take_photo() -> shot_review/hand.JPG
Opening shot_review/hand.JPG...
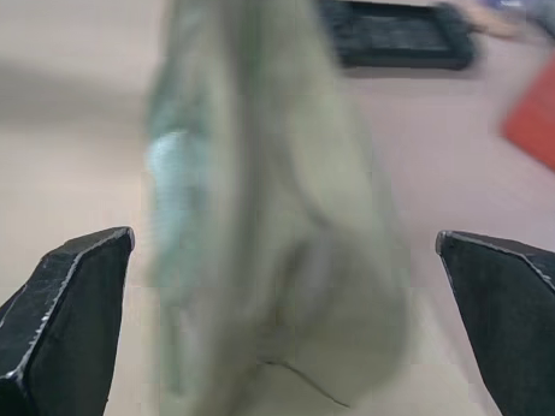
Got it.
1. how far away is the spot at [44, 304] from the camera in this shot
64 mm.
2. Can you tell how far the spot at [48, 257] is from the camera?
76 mm.
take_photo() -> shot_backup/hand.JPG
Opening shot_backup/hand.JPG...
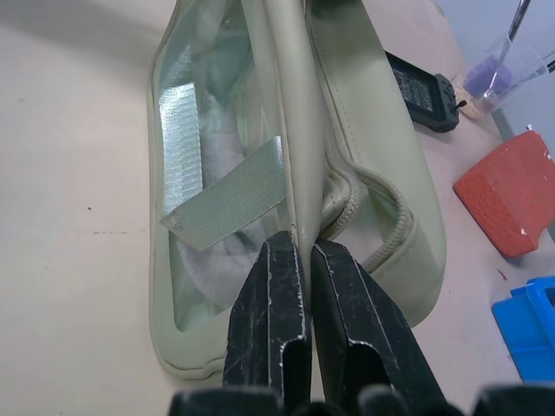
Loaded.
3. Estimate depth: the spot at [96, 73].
262 mm.
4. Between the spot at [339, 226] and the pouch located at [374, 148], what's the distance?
44 mm.
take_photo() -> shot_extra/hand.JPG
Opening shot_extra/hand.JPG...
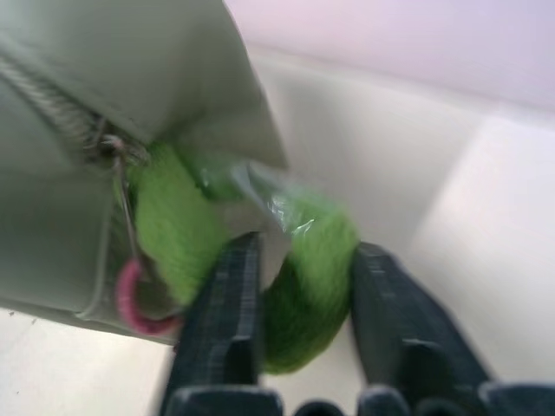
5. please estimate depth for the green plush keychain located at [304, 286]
83 mm.
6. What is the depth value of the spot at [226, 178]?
97 mm.
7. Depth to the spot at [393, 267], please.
78 mm.
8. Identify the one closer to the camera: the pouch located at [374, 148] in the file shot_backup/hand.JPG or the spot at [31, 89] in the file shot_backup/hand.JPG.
The pouch located at [374, 148] in the file shot_backup/hand.JPG.
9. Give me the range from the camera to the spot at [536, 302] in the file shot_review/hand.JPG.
75 mm.
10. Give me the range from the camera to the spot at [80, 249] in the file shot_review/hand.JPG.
79 mm.
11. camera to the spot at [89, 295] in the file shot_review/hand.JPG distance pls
74 mm.
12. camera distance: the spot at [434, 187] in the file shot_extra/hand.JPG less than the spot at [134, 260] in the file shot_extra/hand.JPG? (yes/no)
No.
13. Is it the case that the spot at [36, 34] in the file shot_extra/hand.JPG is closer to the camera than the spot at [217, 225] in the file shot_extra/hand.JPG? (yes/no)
Yes.
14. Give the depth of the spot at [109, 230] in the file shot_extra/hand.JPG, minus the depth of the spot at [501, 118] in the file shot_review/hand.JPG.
-429 mm.
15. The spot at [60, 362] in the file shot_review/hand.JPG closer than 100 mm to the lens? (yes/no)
Yes.
